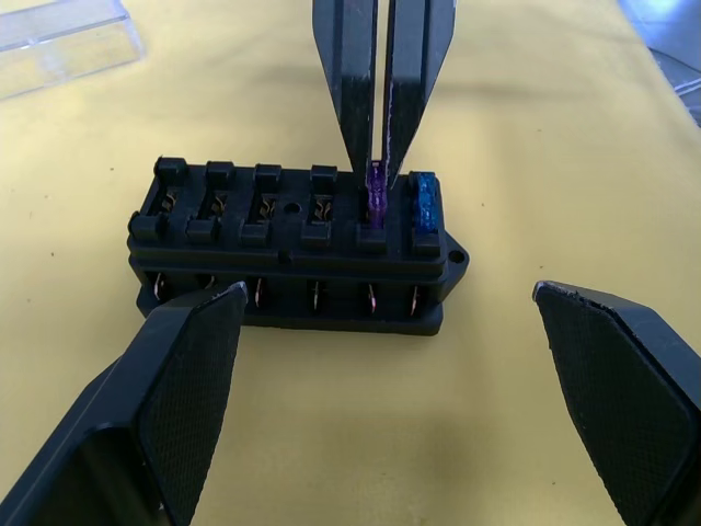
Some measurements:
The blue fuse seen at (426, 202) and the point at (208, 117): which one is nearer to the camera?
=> the blue fuse seen at (426, 202)
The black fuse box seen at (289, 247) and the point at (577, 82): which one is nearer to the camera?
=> the black fuse box seen at (289, 247)
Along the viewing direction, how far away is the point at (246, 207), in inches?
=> 5.1 in
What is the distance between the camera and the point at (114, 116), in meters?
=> 0.197 m
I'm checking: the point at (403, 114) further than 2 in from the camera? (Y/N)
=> Y
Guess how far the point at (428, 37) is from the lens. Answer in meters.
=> 0.104 m
